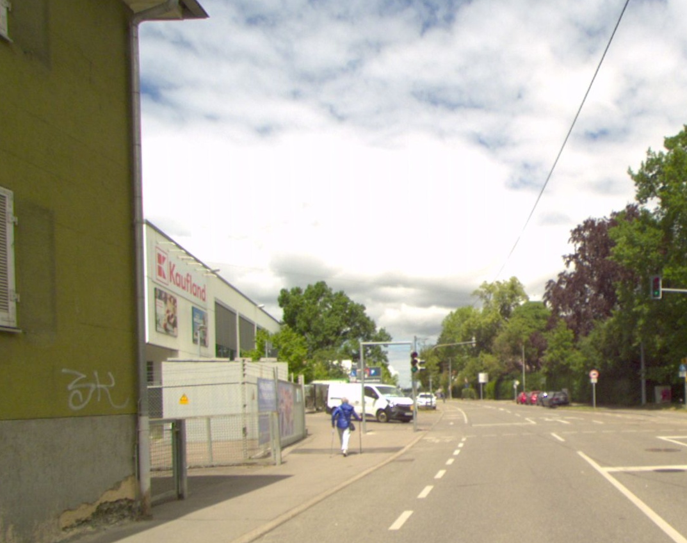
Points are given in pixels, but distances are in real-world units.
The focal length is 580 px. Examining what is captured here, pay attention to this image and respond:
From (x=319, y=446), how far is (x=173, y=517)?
10.8 m

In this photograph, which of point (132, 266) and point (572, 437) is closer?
point (132, 266)

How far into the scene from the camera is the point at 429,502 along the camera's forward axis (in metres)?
8.35

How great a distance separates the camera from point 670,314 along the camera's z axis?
34494 millimetres

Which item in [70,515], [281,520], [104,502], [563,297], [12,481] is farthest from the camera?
[563,297]

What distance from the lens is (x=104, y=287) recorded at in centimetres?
795

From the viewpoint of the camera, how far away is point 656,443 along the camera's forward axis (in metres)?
14.0

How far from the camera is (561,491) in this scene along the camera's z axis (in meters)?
8.21

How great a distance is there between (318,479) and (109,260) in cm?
584

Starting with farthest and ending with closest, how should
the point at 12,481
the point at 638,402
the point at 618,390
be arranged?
the point at 618,390 > the point at 638,402 > the point at 12,481

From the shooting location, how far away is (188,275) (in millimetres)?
44714

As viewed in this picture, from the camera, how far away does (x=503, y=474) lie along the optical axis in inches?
417

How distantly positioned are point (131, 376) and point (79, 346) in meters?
0.84

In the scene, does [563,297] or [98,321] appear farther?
[563,297]

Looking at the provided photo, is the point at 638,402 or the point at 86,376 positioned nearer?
the point at 86,376

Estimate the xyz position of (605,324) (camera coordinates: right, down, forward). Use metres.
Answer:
(21.81, 3.82, 45.19)

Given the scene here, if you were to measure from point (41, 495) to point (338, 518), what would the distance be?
10.9ft

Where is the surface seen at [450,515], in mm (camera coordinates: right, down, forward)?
(1422, 3234, 7386)

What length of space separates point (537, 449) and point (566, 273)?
4940 centimetres

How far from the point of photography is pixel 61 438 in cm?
694

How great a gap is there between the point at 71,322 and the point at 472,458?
9331 mm

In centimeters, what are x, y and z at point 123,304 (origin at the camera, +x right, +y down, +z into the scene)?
(-249, 49, 824)

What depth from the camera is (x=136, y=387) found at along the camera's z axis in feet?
26.2
